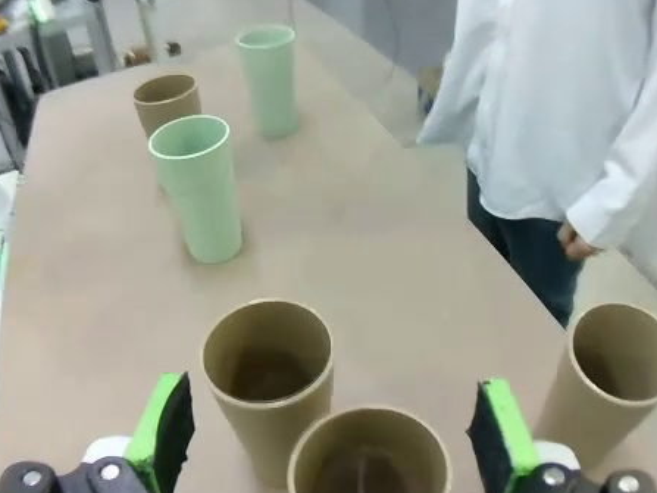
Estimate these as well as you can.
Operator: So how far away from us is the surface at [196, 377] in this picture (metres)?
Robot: 0.507 m.
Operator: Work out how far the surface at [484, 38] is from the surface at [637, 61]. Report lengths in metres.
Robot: 0.243 m.
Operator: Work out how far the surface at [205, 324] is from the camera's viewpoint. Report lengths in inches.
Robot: 21.9 in.
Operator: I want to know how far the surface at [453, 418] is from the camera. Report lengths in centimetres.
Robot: 45.9 cm.
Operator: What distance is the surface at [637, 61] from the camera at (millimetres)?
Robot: 588 mm.
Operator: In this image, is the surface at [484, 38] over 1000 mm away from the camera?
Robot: No.
